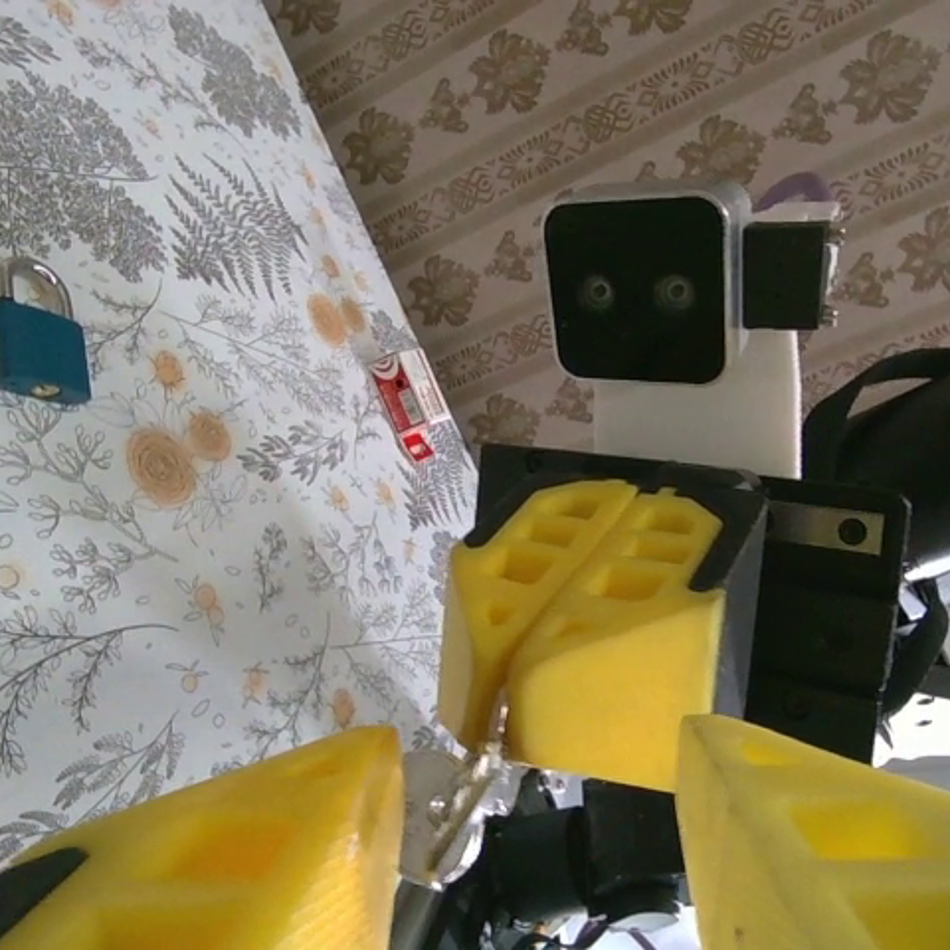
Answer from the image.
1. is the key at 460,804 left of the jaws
Yes.
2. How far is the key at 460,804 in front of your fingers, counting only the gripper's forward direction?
Close to 7 mm.
